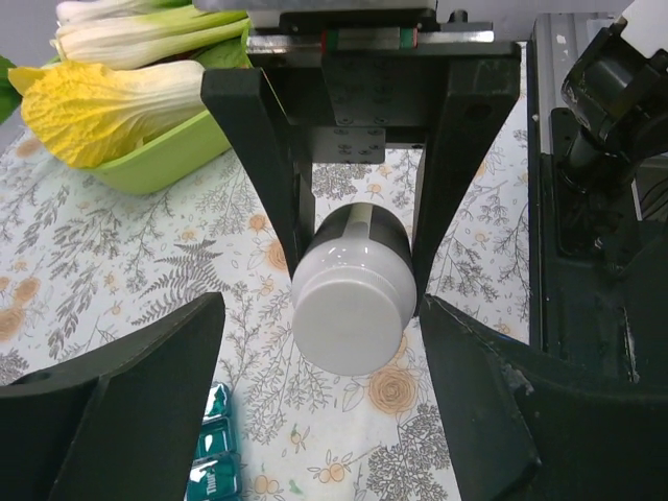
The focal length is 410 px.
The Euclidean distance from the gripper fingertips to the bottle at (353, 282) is 2 cm.
